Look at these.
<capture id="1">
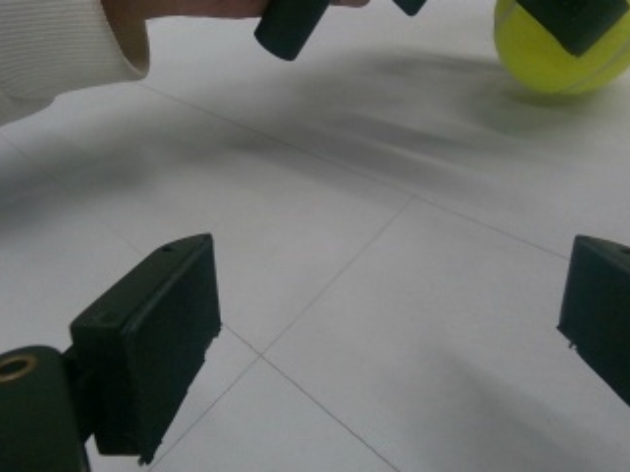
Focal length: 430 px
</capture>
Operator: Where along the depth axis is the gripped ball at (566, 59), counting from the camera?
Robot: The camera sees the gripped ball at (566, 59) at a depth of 17.3 centimeters.
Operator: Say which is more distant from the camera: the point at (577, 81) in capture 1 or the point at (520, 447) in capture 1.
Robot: Of the two, the point at (577, 81) in capture 1 and the point at (520, 447) in capture 1, the farther is the point at (577, 81) in capture 1.
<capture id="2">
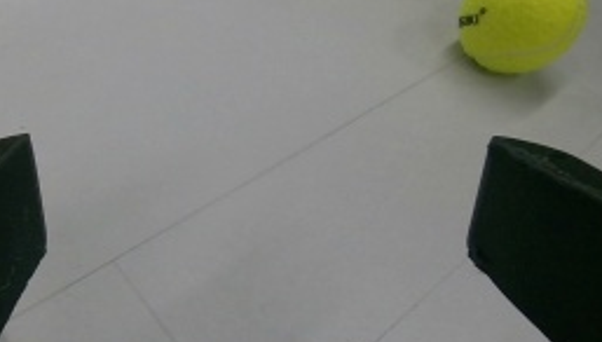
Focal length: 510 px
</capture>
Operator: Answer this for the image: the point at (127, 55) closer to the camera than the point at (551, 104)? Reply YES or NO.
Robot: YES
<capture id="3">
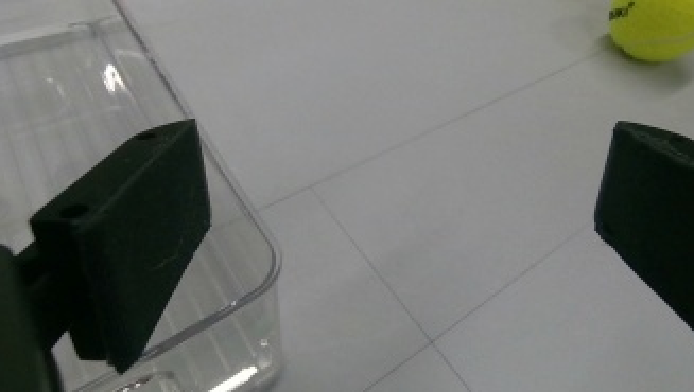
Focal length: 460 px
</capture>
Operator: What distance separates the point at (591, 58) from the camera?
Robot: In camera coordinates, the point at (591, 58) has a depth of 31.6 centimeters.
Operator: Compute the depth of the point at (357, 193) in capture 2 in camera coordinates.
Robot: The estimated depth of the point at (357, 193) in capture 2 from the camera is 25.4 centimeters.
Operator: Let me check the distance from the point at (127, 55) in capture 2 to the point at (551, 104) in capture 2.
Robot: Measured point to point, the point at (127, 55) in capture 2 and the point at (551, 104) in capture 2 are 25.7 centimeters apart.
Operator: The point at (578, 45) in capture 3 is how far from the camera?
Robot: The distance from the camera to the point at (578, 45) in capture 3 is 32.5 centimeters.
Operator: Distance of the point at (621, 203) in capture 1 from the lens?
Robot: From the lens, the point at (621, 203) in capture 1 is about 15.8 centimeters away.
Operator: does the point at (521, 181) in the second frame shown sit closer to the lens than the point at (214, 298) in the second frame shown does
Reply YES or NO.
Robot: YES
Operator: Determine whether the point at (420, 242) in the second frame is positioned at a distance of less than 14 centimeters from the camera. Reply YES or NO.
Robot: NO
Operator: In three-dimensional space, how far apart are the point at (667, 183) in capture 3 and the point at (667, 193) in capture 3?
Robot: The real-world distance between the point at (667, 183) in capture 3 and the point at (667, 193) in capture 3 is approximately 0.2 centimeters.
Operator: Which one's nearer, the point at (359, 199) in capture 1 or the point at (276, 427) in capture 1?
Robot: Of the point at (359, 199) in capture 1 and the point at (276, 427) in capture 1, the one in front from the camera's view is the point at (276, 427) in capture 1.
